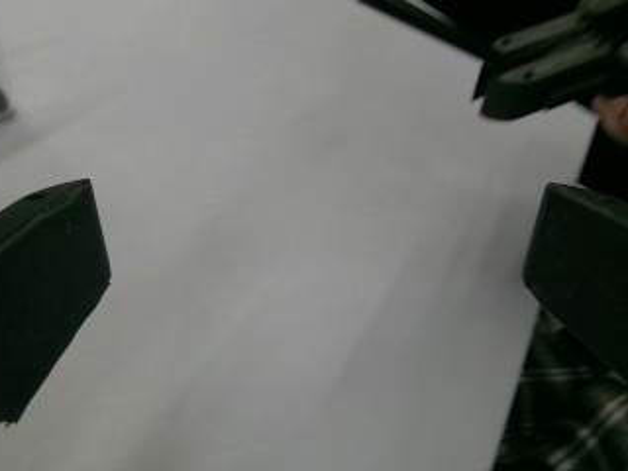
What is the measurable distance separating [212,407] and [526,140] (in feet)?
1.163

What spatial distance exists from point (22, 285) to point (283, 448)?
0.150 meters

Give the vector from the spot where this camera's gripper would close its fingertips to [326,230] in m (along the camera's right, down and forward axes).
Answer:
(0.008, 0.002, 0.147)

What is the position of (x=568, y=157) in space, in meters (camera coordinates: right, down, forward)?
(0.234, -0.071, 0.402)

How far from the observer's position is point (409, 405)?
0.702ft

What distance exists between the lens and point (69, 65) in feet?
0.829

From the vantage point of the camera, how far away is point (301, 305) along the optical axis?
222mm

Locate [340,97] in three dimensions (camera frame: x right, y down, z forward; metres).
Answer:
(0.020, -0.107, 0.329)

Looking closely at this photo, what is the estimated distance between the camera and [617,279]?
0.073m

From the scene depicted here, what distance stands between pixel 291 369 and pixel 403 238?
4.59 inches

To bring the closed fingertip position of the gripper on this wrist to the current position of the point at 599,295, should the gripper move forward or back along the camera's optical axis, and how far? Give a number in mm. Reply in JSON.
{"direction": "back", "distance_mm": 32}

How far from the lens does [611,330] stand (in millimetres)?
74

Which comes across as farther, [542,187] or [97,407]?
[542,187]

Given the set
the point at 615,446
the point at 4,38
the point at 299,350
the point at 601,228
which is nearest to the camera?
the point at 601,228

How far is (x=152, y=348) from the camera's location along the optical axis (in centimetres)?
18.5

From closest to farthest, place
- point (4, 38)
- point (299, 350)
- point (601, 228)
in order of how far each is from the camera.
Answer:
point (601, 228) → point (299, 350) → point (4, 38)

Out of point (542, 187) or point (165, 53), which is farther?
point (542, 187)

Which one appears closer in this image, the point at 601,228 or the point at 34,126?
the point at 601,228

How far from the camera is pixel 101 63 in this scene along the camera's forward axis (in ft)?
0.862

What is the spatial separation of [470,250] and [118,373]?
0.224m

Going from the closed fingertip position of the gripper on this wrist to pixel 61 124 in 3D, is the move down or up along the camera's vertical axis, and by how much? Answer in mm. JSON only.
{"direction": "up", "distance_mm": 57}

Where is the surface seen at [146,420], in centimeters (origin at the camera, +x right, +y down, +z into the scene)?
(-6.8, 7.6, 16.9)

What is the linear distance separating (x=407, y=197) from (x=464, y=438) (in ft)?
0.495

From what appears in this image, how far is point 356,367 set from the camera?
0.704 feet

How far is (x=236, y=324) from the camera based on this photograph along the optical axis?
0.670 feet

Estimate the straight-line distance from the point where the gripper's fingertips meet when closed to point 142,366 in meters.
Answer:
0.119

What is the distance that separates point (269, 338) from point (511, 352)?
0.483 ft
